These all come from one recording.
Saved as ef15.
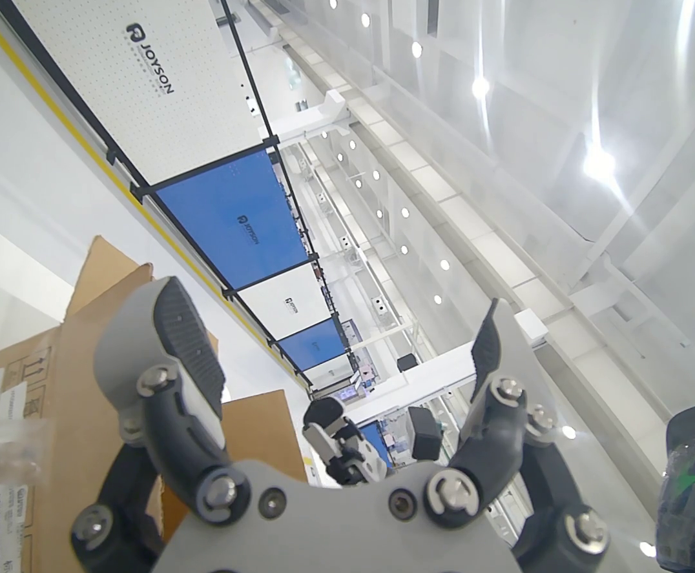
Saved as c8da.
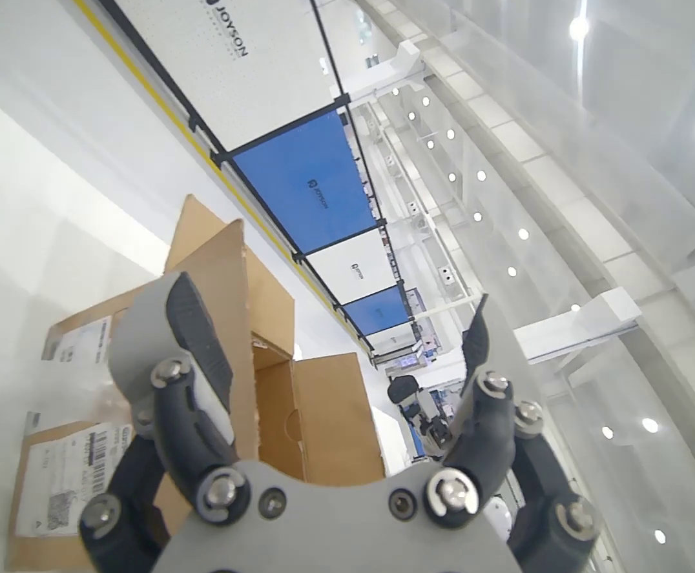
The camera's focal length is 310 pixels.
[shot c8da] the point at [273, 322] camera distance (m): 0.51
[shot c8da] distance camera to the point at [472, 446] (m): 0.07
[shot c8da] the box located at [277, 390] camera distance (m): 0.52
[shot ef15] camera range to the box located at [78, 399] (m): 0.21
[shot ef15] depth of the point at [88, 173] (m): 1.74
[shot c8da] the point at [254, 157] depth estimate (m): 2.47
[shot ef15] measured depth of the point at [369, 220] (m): 7.87
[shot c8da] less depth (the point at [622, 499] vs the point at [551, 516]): point at [551, 516]
